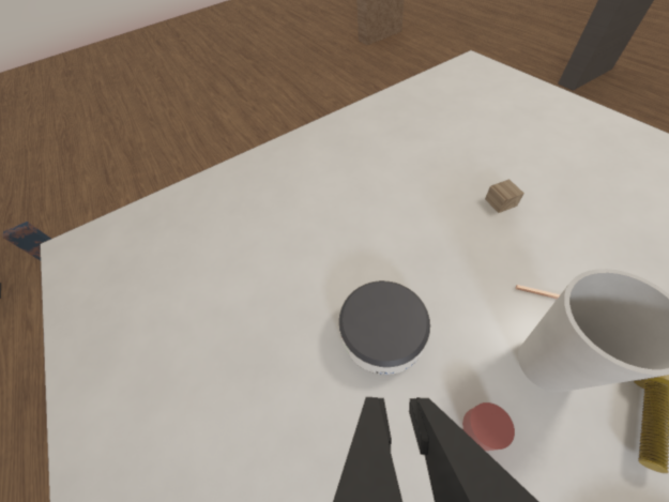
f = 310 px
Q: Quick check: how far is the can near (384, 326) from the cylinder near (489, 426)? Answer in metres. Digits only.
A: 0.108
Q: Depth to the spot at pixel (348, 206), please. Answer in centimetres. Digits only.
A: 41.8
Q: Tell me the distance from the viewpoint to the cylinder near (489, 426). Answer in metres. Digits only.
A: 0.238
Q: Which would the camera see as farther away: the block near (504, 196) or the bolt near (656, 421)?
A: block
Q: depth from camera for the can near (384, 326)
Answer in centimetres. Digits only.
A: 28.2
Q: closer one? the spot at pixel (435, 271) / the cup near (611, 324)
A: cup near (611, 324)
